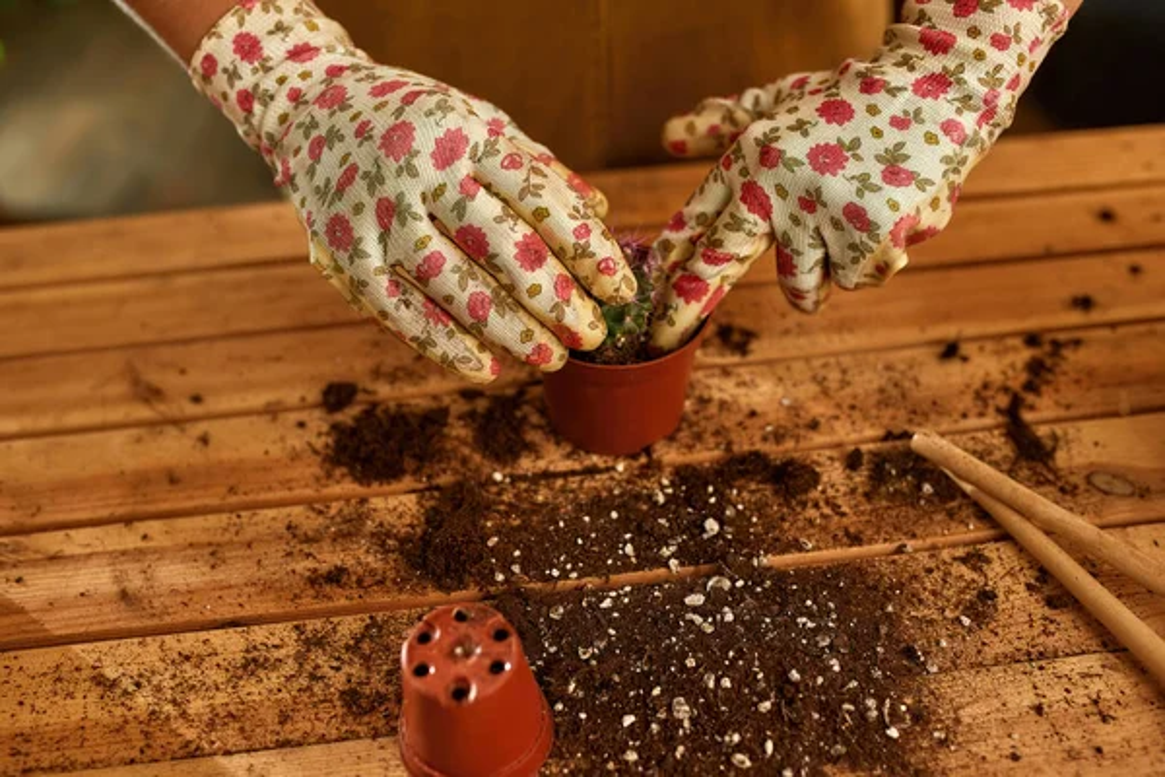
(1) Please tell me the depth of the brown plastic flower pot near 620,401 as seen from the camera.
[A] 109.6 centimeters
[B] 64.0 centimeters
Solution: B
